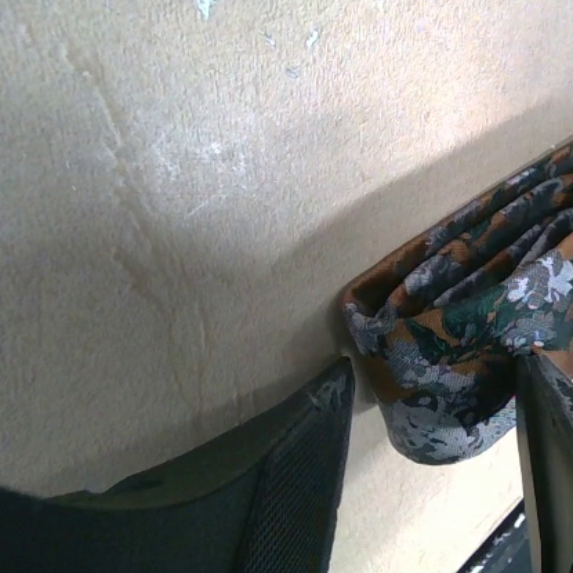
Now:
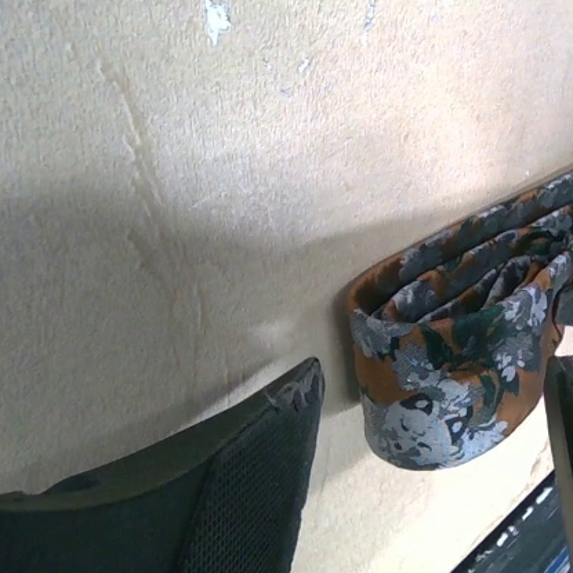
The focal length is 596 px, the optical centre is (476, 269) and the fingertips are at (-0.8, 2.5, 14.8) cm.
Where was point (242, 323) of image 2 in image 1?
[251, 339]
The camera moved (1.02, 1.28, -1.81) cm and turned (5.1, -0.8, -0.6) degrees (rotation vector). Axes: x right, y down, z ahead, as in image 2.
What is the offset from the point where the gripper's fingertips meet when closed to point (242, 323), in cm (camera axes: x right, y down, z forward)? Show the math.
Same point in image 1: (251, 339)
Lens distortion: small
With the camera's turn undone = (251, 339) rotated by (-5.1, 0.8, 0.6) degrees = (256, 391)
Disparity in y = 391 - 323 = 68 px
Pixels from centre = 391 - 269 = 122 px
Depth = (focal length * move down - pixels from centre * move ahead) / disparity = (596 * 1.28 - 122 * (-1.81)) / 68 = (762.88 - (-220.82)) / 68 = 983.7 / 68 = 14.5 cm
Right of the camera = (x - centre x) * depth / focal length = (242 - 476) * 14.5 / 596 = -5.7 cm
Down from the camera = (y - centre y) * depth / focal length = (323 - 269) * 14.5 / 596 = 1.3 cm
From the fingertips = (right, down, depth) - fingertips = (-5.7, 1.3, 14.5) - (-0.8, 2.5, 14.8) = (-4.9, -1.2, -0.3) cm
Would the fingertips close on that exact spot? maybe
